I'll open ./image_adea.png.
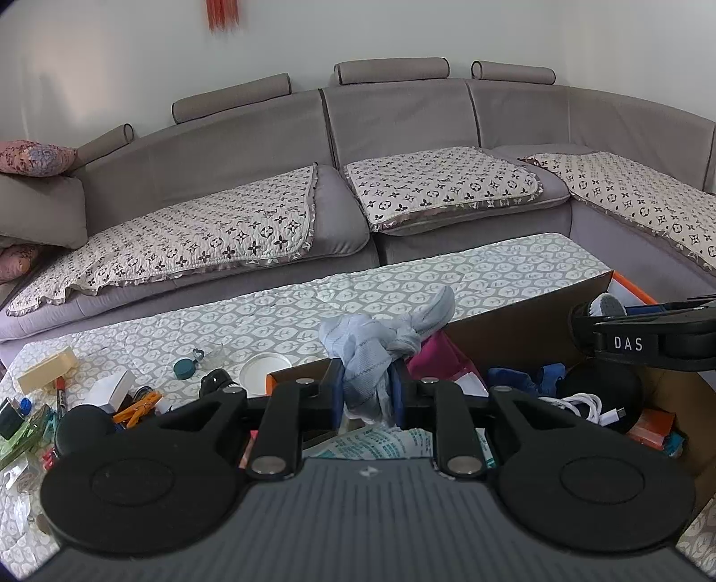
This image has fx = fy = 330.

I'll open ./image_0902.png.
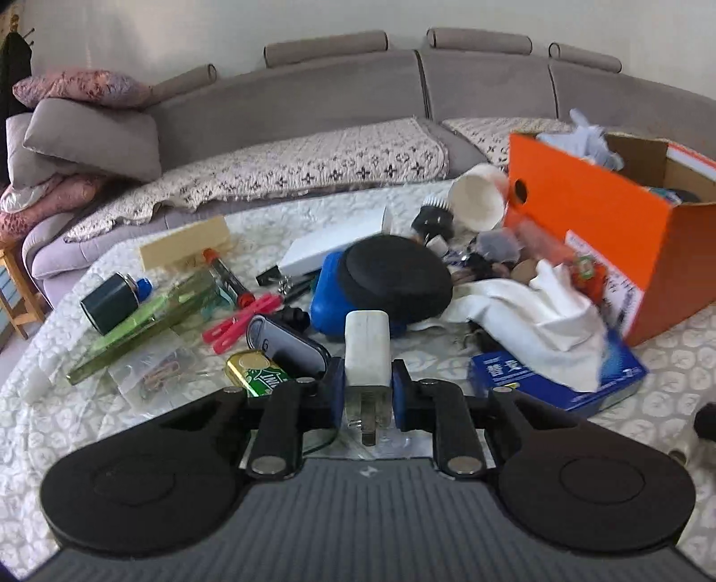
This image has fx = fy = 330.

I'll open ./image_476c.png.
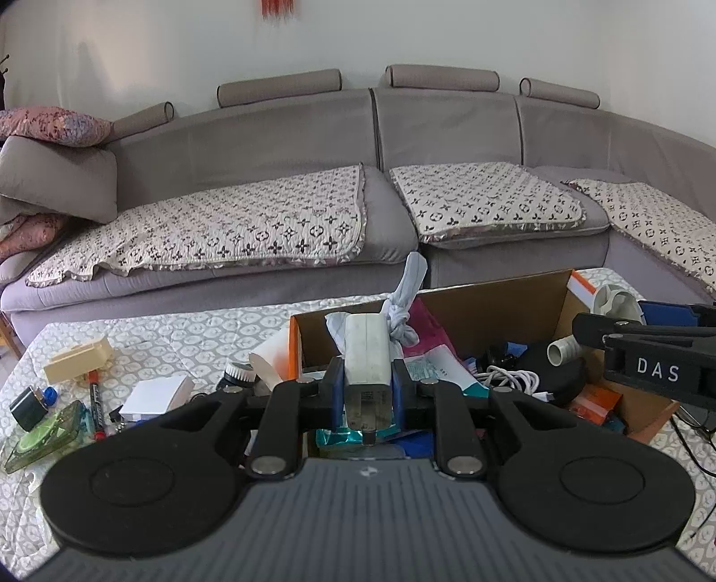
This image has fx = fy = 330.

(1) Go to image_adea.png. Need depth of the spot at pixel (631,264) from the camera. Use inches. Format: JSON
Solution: {"value_in": 25.7}
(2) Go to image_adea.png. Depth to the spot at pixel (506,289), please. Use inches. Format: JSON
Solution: {"value_in": 12.7}
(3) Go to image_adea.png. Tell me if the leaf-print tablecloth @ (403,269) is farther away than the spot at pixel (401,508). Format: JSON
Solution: {"value": true}
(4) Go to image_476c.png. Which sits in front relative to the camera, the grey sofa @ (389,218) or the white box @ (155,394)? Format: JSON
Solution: {"value": "white box"}
